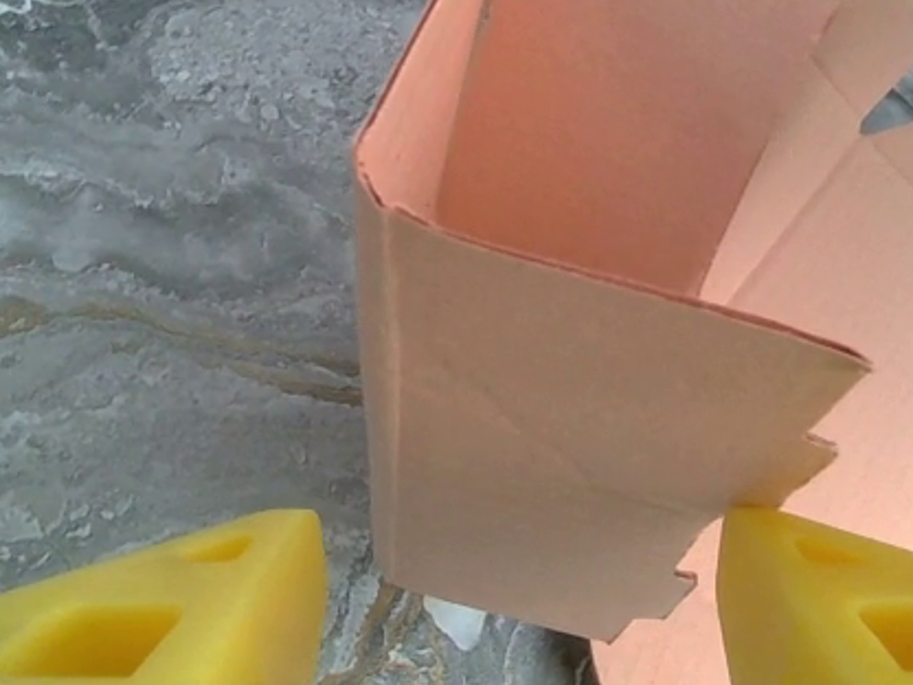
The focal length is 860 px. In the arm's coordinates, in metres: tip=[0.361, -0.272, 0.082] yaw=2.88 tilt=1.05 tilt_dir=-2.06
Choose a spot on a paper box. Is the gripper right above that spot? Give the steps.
Paper box: at (641, 253)
Spot straight below the gripper: (420, 611)
Offset right in the image ≈ 0.005 m
Offset up in the image ≈ 0.027 m
Image right, in the arm's axes = (cos(yaw), sin(yaw)) = (cos(2.88), sin(2.88)) = (-0.966, 0.259)
Image up, in the arm's axes = (-sin(yaw), cos(yaw)) = (-0.259, -0.966)
Move = offset right * image right + offset up * image up = 0.005 * (-0.966, 0.259) + 0.027 * (-0.259, -0.966) = (-0.012, -0.025) m
Goal = tip + move = (0.361, -0.272) + (-0.012, -0.025) = (0.349, -0.297) m
Length of the move = sqrt((-0.012)^2 + (-0.025)^2) = 0.028 m
Lined up (within 0.02 m)? 0.028 >= 0.02, so no
